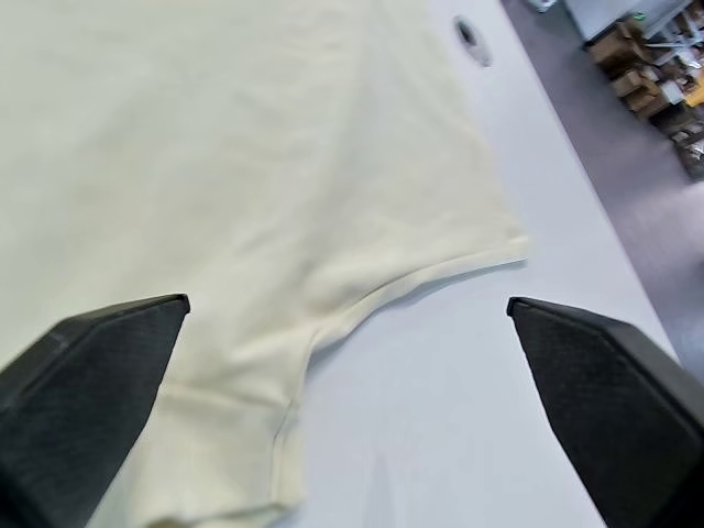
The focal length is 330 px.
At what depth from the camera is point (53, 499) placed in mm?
53

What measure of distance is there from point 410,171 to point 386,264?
8.4 cm

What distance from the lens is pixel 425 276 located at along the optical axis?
0.194 m

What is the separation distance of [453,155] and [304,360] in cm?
21.6

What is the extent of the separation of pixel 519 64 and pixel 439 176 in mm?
317

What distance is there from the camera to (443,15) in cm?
34.1

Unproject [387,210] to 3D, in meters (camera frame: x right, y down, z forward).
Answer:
(0.022, -0.043, 0.198)

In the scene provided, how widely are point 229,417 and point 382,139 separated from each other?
0.186 metres

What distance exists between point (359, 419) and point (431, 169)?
17.9cm

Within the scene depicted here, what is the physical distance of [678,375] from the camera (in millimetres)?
54

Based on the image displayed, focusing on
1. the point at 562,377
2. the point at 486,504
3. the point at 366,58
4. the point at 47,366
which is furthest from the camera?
the point at 366,58

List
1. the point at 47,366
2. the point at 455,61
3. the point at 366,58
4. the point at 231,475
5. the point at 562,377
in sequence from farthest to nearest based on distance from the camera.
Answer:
1. the point at 455,61
2. the point at 366,58
3. the point at 231,475
4. the point at 562,377
5. the point at 47,366

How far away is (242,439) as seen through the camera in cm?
10.6

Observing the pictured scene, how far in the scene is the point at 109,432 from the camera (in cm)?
6.7

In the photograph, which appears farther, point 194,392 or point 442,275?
point 442,275

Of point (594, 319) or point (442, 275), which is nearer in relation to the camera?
point (594, 319)

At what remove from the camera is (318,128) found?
186mm

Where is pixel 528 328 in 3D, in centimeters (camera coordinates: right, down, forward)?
(4.7, 1.2, 8.9)

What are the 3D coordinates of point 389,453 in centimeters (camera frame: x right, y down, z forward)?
(1.7, 7.5, 14.6)

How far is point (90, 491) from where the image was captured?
62 mm

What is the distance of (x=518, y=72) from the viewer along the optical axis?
41.7 centimetres

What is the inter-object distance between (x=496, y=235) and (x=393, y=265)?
12.3cm

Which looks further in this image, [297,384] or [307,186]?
[307,186]
